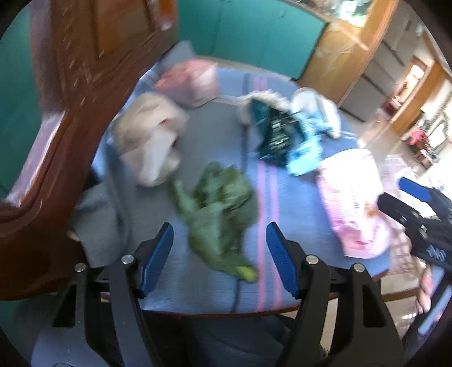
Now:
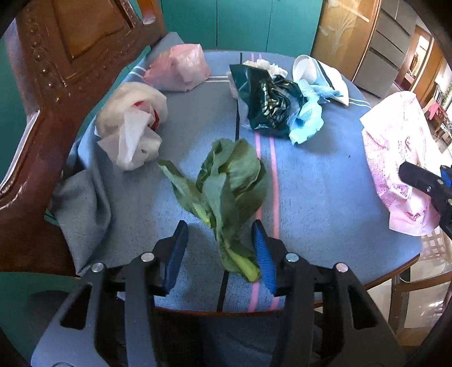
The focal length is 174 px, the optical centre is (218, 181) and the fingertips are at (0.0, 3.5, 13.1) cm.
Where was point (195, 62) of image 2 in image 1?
[209, 81]
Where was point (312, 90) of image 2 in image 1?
[312, 126]
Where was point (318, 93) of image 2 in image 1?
[315, 128]
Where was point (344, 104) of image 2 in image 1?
[334, 138]
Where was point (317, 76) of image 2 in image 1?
[315, 110]
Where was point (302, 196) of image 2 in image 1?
[295, 219]
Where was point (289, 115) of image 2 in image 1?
[291, 149]
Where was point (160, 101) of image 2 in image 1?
[183, 120]
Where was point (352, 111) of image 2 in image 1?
[340, 144]
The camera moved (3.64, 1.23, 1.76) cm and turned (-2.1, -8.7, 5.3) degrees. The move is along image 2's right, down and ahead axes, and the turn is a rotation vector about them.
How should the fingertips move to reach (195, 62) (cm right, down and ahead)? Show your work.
Match in image 1: (209, 81)
Lens distortion: large, but it mostly cancels out here
Corrected for the turn = (209, 81) rotated by (2.1, 8.7, -5.3) degrees = (226, 72)
Parallax in x = 226 - 195 = 31 px
Pixels from centre = 226 - 218 = 8 px
Depth = (focal length · move right - pixels from centre · move ahead) / parallax = (174 · 3.64 - 8 · 1.76) / 31 = (633.36 - 14.08) / 31 = 619.28 / 31 = 20.0 cm
Right of the camera ≈ -3.1 cm
Down from the camera ≈ -16.6 cm
From the fingertips = (right, down, depth) - fingertips = (-3.1, -16.6, 20.0) - (0.0, 3.5, 13.1) = (-3.1, -20.1, 6.9) cm
Between the fingers? no
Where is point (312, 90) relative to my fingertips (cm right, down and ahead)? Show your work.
Match in image 1: (312, 126)
Lens distortion: too large to triangulate
Depth ≈ 16.1 cm
Right of the camera ≈ 11.1 cm
Down from the camera ≈ -10.7 cm
From the fingertips = (right, down, depth) - fingertips = (11.1, -10.7, 16.1) - (0.0, 3.5, 13.1) = (11.1, -14.2, 3.0) cm
Between the fingers? no
